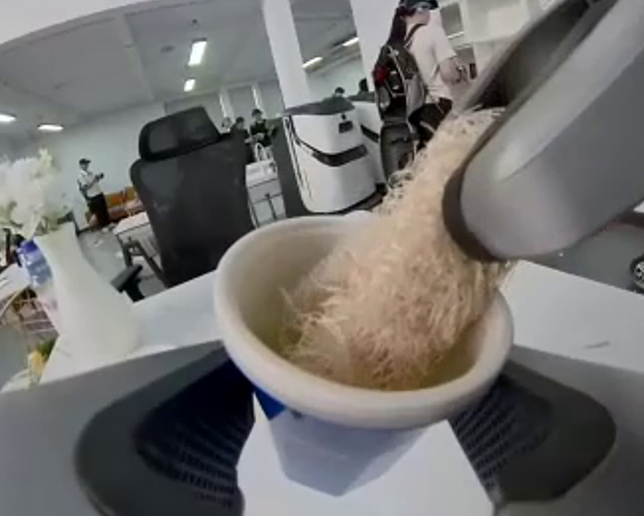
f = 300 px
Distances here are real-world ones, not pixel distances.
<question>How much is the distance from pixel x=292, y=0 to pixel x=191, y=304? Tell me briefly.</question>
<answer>Approximately 355 centimeters.</answer>
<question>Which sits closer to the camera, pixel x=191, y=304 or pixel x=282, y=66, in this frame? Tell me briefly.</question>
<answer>Going with pixel x=191, y=304.</answer>
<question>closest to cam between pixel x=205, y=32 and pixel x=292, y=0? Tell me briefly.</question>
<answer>Pretty sure it's pixel x=292, y=0.</answer>
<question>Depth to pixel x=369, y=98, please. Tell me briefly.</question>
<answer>228 centimeters or so.</answer>
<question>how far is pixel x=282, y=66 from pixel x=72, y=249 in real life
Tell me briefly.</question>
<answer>Around 282 centimeters, point to point.</answer>
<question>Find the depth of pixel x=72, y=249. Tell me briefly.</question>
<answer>Somewhere near 35 centimeters.</answer>
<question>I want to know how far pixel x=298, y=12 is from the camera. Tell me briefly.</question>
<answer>Estimated at 298 centimeters.</answer>
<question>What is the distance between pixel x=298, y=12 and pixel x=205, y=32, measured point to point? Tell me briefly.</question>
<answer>approx 128 centimeters</answer>
